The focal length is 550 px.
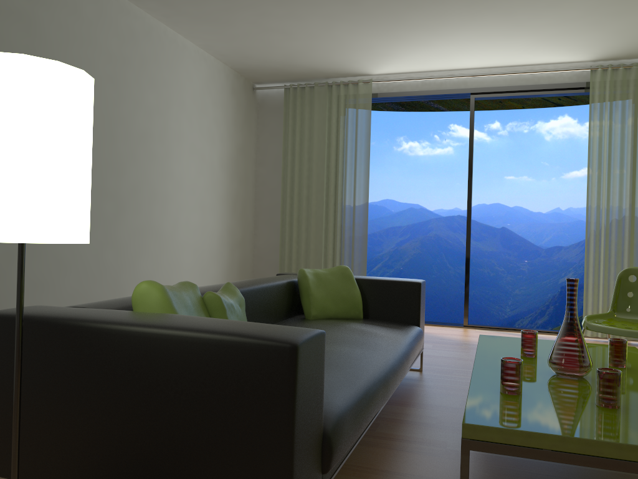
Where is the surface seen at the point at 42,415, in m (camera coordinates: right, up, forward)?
(-0.78, -0.50, 1.56)

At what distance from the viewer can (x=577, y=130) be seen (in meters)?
11.0

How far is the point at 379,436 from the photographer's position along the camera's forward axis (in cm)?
248

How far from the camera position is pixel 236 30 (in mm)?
4719

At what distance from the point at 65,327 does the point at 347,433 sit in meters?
0.89

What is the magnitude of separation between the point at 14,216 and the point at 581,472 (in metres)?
2.15

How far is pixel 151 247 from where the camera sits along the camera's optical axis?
180 inches

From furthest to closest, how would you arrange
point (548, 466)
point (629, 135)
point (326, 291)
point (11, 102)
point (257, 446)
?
point (629, 135) → point (326, 291) → point (548, 466) → point (257, 446) → point (11, 102)

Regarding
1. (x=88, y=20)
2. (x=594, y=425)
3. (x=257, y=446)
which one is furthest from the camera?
(x=88, y=20)

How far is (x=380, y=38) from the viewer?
481 centimetres

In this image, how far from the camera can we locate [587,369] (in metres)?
2.19

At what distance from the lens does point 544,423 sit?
164 cm

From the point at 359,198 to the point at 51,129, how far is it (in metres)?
4.85

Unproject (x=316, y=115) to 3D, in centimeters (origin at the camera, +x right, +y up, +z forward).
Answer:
(-3, 136, 608)

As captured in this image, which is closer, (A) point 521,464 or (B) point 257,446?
(B) point 257,446

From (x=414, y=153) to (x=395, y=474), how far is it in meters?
10.4

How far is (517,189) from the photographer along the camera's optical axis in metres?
11.4

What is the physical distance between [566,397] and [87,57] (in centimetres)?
357

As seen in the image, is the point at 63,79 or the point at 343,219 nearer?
the point at 63,79

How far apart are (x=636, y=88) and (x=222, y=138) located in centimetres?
399

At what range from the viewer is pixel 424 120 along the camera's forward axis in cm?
1189

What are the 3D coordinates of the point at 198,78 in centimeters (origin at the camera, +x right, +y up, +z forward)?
(-113, 151, 518)

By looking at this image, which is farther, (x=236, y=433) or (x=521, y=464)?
(x=521, y=464)
